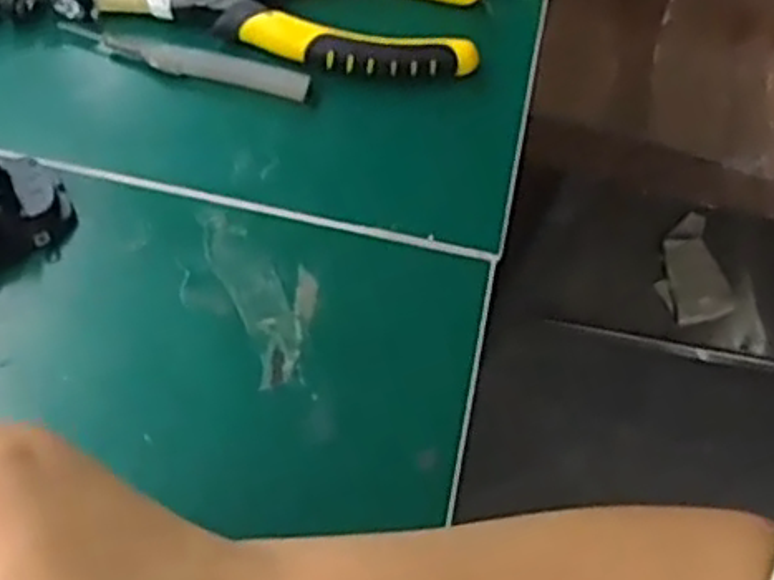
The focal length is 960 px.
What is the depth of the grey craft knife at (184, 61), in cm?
41.4
